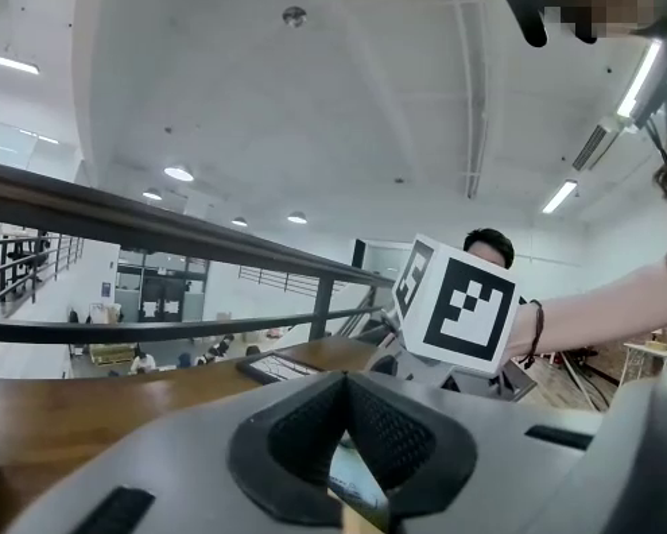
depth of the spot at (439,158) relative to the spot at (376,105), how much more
0.75 metres

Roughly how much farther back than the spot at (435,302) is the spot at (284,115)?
2.78 metres

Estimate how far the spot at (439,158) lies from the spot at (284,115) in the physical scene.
2.79 metres

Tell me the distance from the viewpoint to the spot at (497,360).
0.10 metres

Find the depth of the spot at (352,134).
3.13 metres

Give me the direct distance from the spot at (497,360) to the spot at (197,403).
0.35 metres

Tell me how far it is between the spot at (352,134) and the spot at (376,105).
0.74 metres

